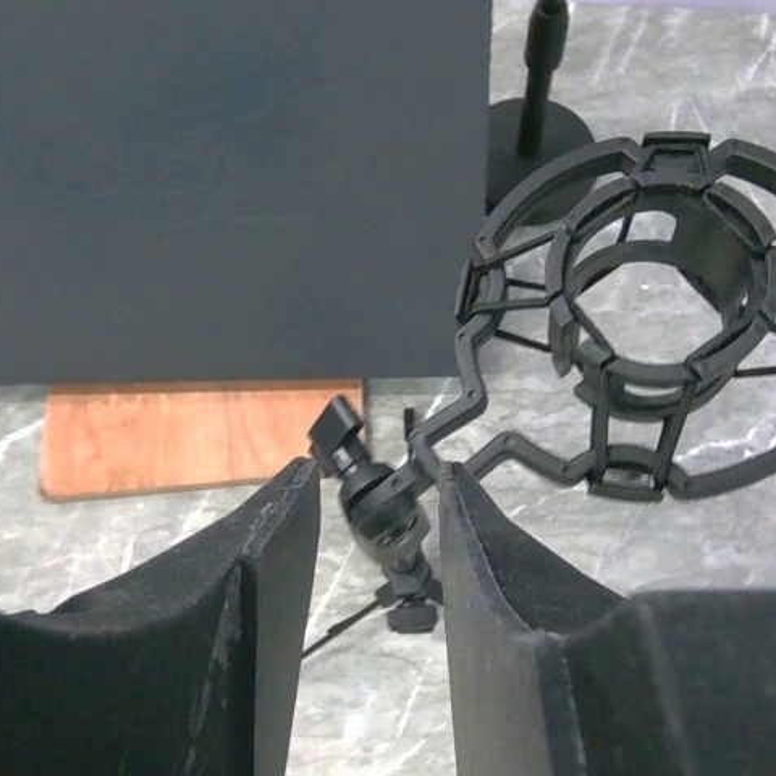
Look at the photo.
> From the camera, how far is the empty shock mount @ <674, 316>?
49.8 centimeters.
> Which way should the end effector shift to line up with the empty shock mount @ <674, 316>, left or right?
Right.
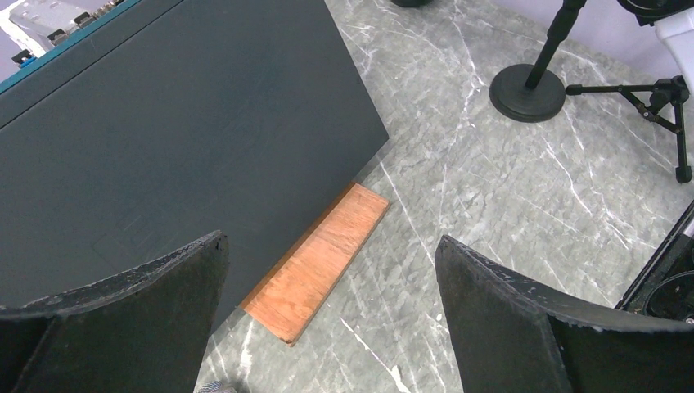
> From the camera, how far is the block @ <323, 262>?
44.9 centimeters.
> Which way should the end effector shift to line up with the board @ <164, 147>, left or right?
Left.
